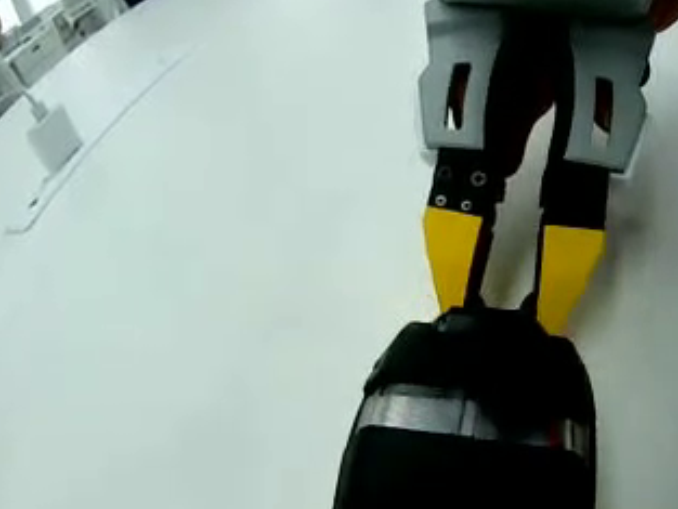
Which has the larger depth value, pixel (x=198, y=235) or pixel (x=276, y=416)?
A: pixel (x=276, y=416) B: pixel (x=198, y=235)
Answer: B: pixel (x=198, y=235)
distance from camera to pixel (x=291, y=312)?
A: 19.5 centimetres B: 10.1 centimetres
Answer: A: 19.5 centimetres
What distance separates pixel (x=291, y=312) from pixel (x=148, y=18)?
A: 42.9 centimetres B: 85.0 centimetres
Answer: B: 85.0 centimetres
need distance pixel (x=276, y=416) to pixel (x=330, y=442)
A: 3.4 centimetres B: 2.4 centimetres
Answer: B: 2.4 centimetres
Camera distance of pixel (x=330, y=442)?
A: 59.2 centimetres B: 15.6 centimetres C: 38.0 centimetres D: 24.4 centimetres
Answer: B: 15.6 centimetres
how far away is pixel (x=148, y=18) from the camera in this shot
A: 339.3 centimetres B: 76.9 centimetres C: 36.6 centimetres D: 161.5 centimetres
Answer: B: 76.9 centimetres
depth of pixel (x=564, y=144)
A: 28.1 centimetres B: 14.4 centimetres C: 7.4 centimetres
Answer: B: 14.4 centimetres
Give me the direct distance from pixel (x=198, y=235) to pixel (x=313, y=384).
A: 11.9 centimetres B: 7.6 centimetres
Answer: A: 11.9 centimetres
